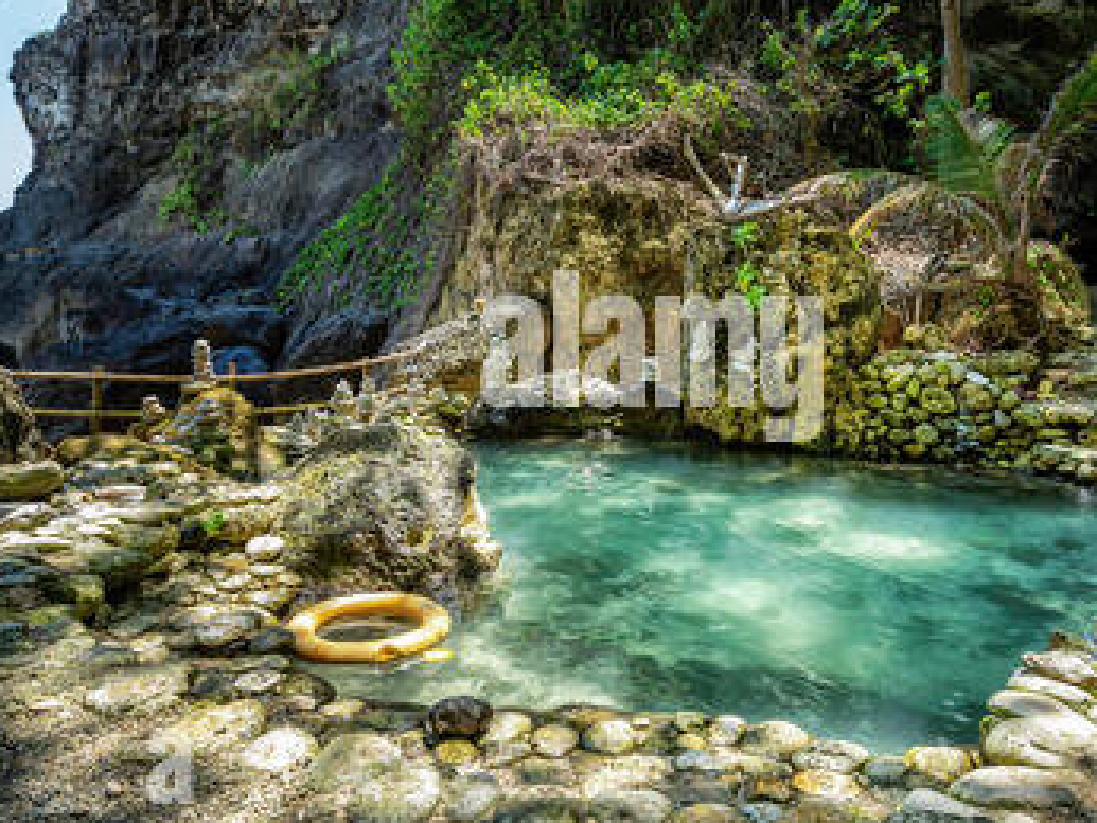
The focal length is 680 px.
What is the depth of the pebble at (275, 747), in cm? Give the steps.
Endpoints: (241, 761), (315, 737)
Actual size ≈ 25.9 cm
Apparent size = sqrt((315 - 241)^2 + (761 - 737)^2) = 78 px
Depth = focal length * actual size / apparent size = 680 * 25.9 / 78 = 225.8 cm
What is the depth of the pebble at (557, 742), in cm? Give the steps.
Endpoints: (530, 740), (578, 740)
Actual size ≈ 18.1 cm
Apparent size = 578 - 530 = 48 px
Depth = focal length * actual size / apparent size = 680 * 18.1 / 48 = 256.4 cm
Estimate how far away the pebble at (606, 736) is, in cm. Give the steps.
Endpoints: (582, 736), (636, 736)
Actual size ≈ 20.7 cm
Apparent size = 636 - 582 = 54 px
Depth = focal length * actual size / apparent size = 680 * 20.7 / 54 = 260.7 cm
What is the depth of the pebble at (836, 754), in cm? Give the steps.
Endpoints: (795, 753), (870, 759)
Actual size ≈ 27.8 cm
Apparent size = sqrt((870 - 795)^2 + (759 - 753)^2) = 75 px
Depth = focal length * actual size / apparent size = 680 * 27.8 / 75 = 252.1 cm
